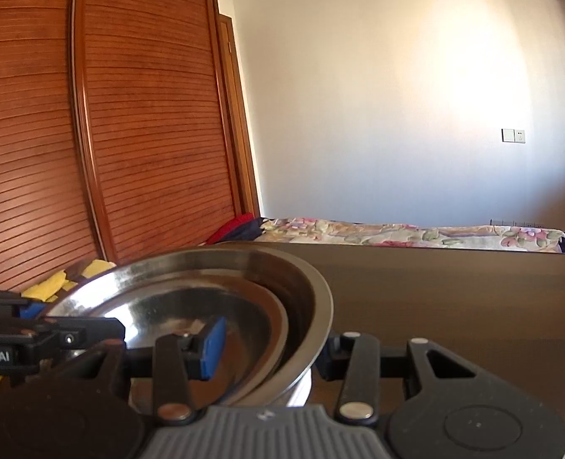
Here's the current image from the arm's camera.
Q: Does point (427,19) appear closer to the camera than point (312,143) in this picture?
A: Yes
Q: Distance from camera to point (259,189): does it exceed 2 meters?
A: Yes
Q: Depth estimate for point (473,216), please. (in m)
A: 1.75 meters
Q: What is the true 3D distance from point (259,189) to point (458,231) in m?
A: 1.65 meters
Q: Tell me the distance between the camera and point (473,53). (in m)
A: 1.44 meters
